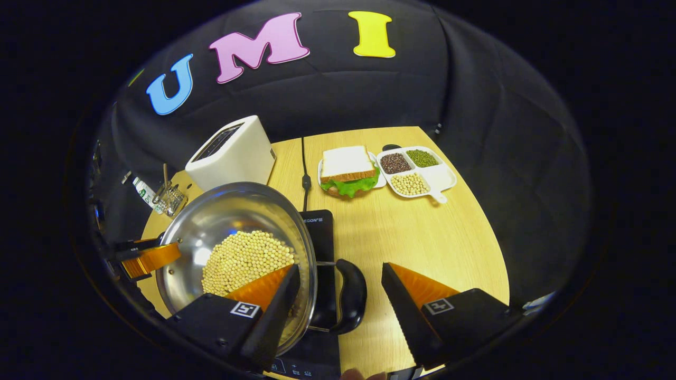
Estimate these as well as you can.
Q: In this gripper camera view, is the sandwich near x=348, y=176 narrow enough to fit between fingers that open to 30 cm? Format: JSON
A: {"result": true}
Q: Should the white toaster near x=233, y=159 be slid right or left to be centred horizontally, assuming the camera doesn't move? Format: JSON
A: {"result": "right"}
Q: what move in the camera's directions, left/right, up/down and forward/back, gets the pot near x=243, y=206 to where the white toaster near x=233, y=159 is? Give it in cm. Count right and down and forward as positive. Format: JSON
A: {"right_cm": -5.9, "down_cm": -9.8, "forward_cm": 5.1}
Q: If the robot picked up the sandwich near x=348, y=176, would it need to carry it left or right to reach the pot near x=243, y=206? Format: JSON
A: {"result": "left"}
